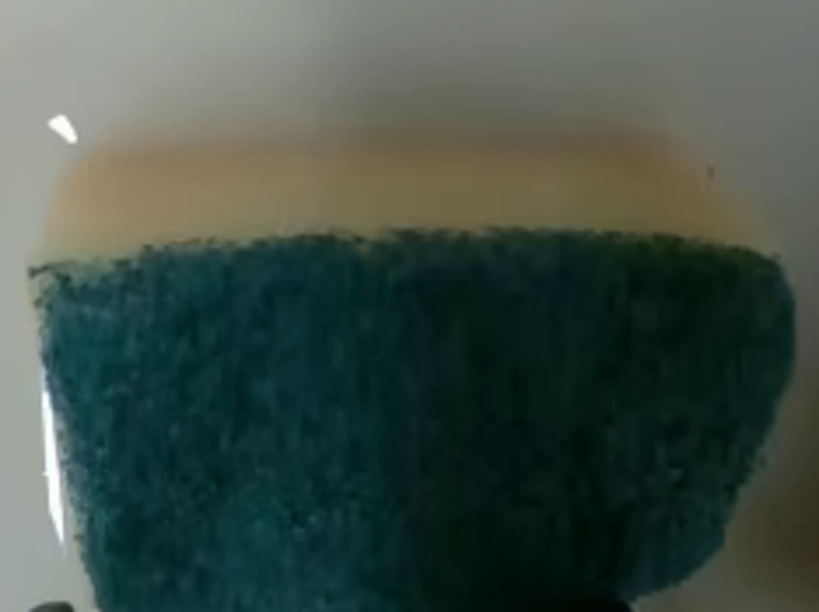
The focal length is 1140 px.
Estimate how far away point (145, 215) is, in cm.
10.2
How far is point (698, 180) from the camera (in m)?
0.103
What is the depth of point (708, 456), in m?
0.084
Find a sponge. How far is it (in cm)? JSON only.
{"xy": [421, 351], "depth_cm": 7.8}
